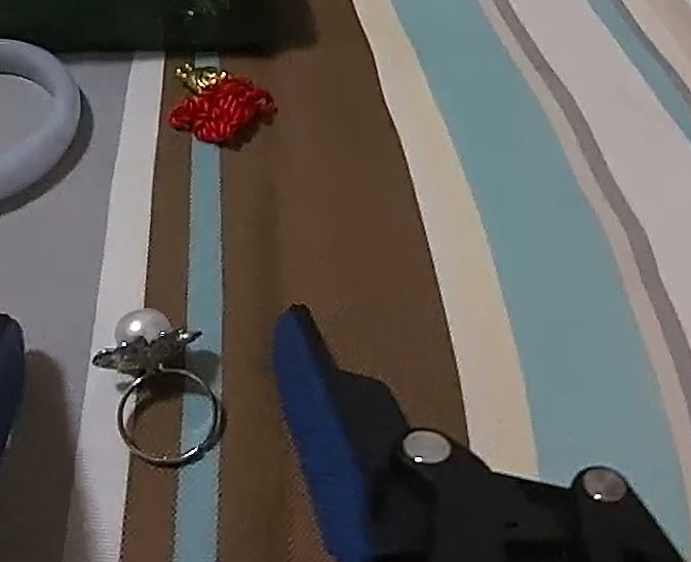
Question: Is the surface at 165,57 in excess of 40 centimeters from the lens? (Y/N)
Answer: N

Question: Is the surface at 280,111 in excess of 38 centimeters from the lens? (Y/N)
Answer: N

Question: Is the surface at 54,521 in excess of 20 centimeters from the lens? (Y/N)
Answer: N

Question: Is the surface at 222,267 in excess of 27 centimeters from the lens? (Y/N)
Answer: N

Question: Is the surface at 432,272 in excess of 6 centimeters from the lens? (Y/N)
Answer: Y

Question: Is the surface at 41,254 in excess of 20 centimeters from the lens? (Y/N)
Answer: N

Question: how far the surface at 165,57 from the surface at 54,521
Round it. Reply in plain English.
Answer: It comes to 14 centimeters.

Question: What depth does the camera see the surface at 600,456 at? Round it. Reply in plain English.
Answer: About 13 centimeters.

